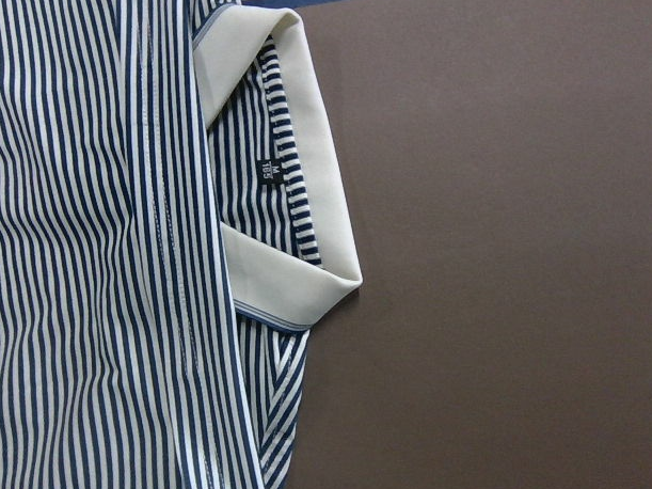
the spot at pixel 49,268 camera range: 29cm.
viewer distance to the spot at pixel 9,448: 28cm.
the spot at pixel 491,126–the spot at pixel 49,268 distance: 26cm.
viewer distance to the spot at pixel 491,126: 27cm.
